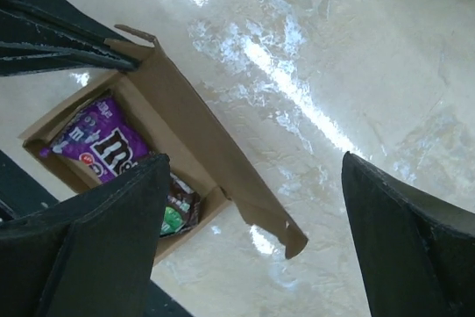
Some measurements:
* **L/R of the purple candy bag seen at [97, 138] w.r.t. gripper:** Left
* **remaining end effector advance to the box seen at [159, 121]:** 4 in
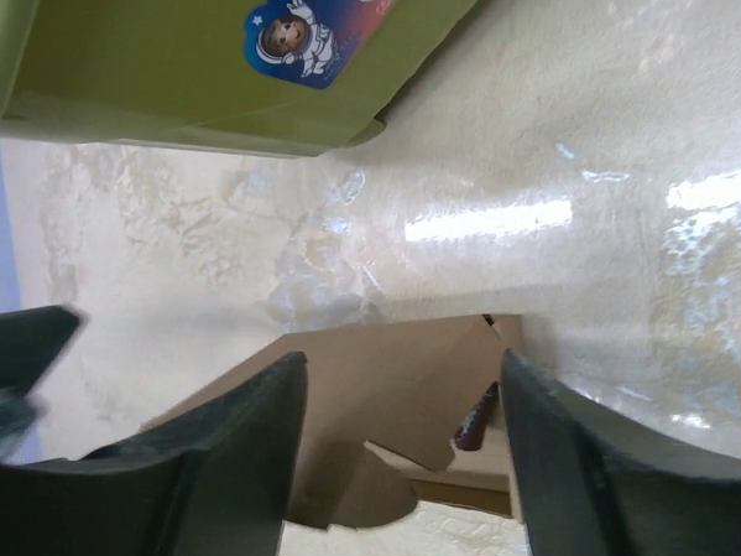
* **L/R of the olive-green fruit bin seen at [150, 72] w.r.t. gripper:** Left
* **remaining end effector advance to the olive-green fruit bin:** 2 in
